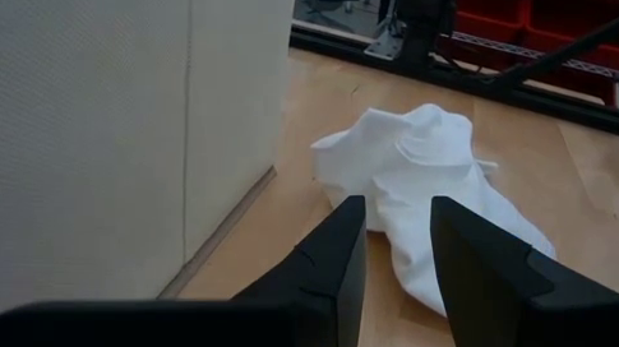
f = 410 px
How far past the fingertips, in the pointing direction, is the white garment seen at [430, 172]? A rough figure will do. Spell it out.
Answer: Eighteen centimetres
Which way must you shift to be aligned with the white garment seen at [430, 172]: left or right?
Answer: Right
